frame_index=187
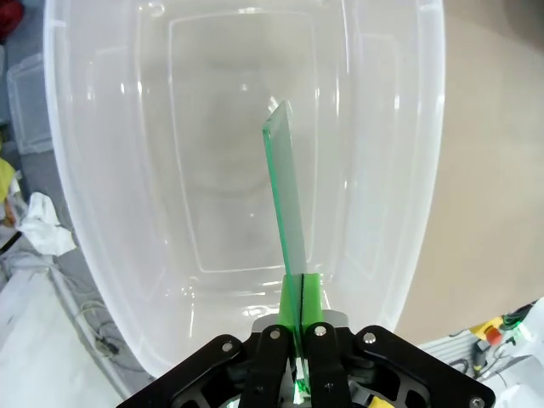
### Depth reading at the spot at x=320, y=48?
22.1 centimetres.

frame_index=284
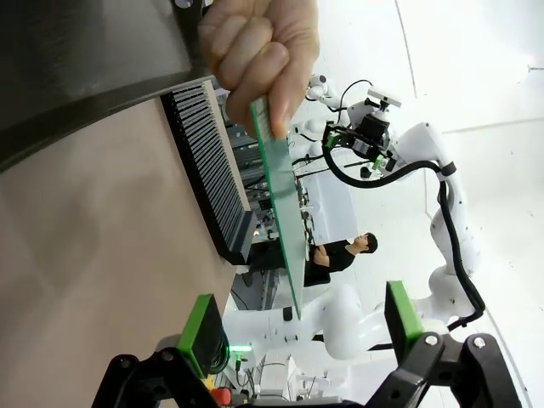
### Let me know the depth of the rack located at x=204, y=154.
57.2 centimetres.

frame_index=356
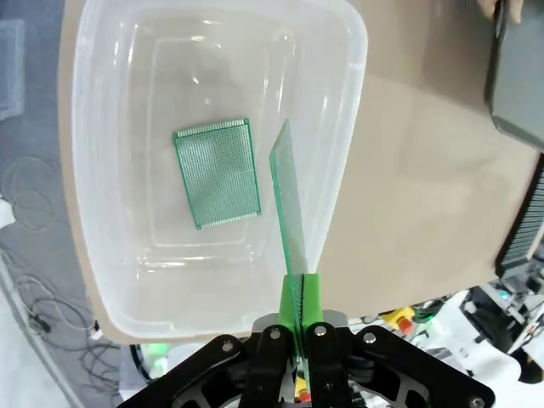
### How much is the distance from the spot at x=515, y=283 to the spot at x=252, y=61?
297.9 centimetres.

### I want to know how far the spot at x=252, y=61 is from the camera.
28.5 centimetres.

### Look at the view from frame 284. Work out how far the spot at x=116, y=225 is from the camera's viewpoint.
32.3 centimetres.

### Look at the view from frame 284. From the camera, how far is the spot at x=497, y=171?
400.6 centimetres.

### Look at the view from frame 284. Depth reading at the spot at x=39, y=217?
21.4 centimetres.

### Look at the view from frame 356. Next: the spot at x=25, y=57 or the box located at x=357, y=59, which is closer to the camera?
The box located at x=357, y=59.

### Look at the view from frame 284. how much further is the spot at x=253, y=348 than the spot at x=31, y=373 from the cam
63.0 centimetres.

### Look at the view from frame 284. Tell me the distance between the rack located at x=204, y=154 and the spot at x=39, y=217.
38.2 centimetres.

